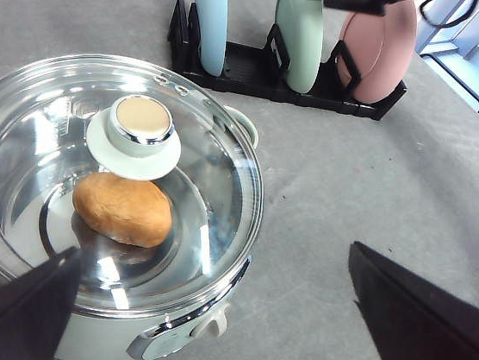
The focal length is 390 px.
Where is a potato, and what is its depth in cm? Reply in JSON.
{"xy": [127, 210], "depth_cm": 34.1}
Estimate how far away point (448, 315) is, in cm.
8.3
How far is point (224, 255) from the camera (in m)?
0.318
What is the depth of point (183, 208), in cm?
43.6
